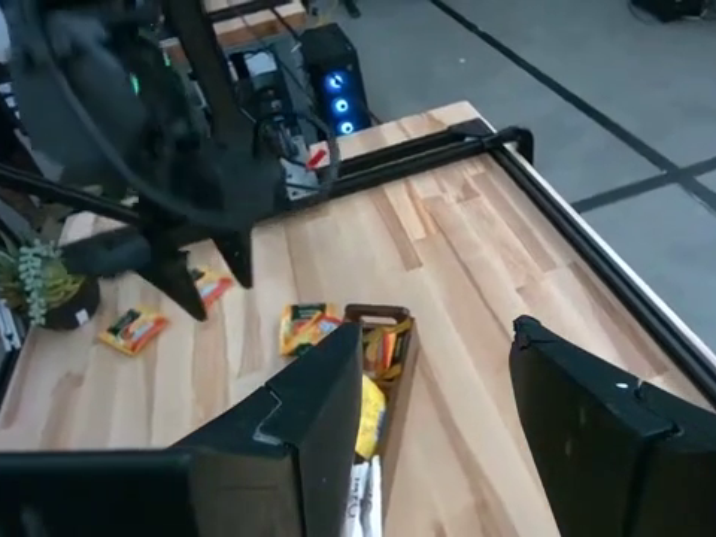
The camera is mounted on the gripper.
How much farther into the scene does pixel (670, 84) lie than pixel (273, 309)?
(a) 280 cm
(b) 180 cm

(b) 180 cm

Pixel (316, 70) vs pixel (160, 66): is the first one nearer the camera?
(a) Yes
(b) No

(b) No

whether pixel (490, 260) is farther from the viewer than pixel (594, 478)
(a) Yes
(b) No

(a) Yes

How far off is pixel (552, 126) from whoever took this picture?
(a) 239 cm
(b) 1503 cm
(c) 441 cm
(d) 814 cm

(a) 239 cm

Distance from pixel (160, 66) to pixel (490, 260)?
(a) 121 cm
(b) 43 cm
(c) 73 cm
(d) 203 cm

(b) 43 cm

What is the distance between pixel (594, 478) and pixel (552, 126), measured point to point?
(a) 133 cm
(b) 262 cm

(b) 262 cm

